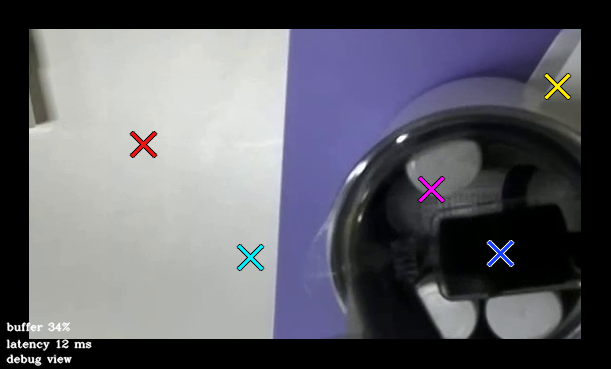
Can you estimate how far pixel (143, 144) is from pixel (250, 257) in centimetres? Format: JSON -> {"answer_cm": 7.2}
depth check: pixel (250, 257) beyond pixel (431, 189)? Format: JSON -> {"answer": true}
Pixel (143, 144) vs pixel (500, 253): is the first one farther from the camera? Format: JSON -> {"answer": true}
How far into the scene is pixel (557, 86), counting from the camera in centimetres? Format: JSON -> {"answer_cm": 21.6}
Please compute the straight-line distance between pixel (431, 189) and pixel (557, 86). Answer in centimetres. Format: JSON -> {"answer_cm": 4.5}
